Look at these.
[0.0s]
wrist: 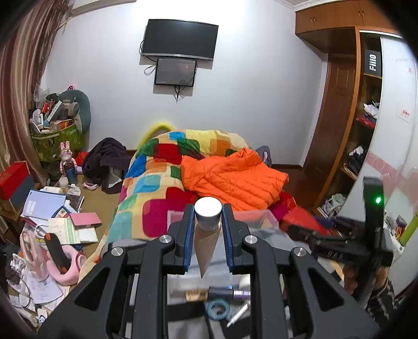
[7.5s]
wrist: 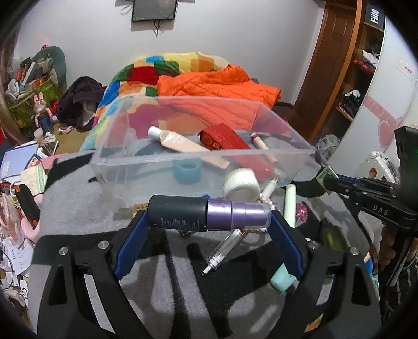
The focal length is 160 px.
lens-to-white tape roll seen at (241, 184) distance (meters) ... 0.15
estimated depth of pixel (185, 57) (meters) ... 0.73
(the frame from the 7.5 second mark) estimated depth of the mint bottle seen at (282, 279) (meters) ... 0.11
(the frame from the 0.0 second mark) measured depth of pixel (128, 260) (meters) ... 0.07
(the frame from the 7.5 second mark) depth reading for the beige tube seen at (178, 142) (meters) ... 0.25
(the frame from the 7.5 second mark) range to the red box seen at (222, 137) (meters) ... 0.26
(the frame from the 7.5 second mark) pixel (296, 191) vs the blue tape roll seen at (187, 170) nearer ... blue tape roll seen at (187, 170)
